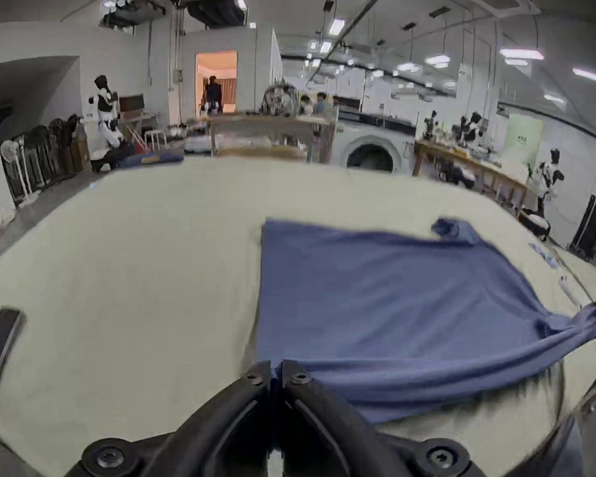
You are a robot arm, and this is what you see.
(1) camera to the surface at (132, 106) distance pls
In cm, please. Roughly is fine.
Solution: 361 cm or so.
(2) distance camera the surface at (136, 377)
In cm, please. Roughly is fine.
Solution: 18 cm, roughly.
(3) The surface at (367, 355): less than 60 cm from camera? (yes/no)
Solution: yes
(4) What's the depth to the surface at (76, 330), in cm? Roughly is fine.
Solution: Roughly 20 cm.
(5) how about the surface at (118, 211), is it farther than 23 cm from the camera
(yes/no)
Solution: yes
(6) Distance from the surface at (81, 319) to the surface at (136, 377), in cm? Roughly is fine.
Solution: 14 cm or so.
